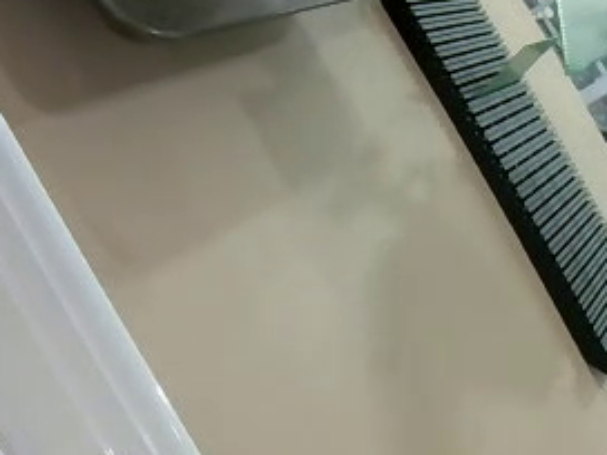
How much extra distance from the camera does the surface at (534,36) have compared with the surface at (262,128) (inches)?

Just about 18.2 inches.

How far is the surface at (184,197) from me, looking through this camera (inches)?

The camera is 19.1 inches from the surface at (184,197).

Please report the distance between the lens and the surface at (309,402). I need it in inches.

Its depth is about 19.1 inches.

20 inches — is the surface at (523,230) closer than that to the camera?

No.

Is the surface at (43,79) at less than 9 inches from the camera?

No.

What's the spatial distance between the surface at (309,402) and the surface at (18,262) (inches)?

Best guess: 9.4 inches.

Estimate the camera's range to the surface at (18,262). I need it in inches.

About 11.7 inches.

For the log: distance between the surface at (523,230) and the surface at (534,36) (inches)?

They're about 14.8 inches apart.

